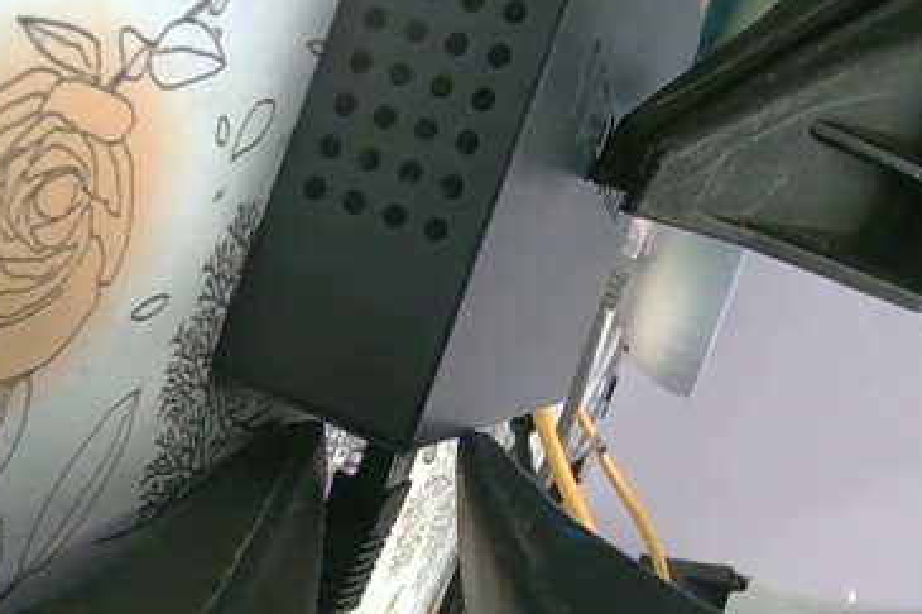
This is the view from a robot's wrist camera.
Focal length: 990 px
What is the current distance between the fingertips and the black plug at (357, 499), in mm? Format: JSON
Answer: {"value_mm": 10}
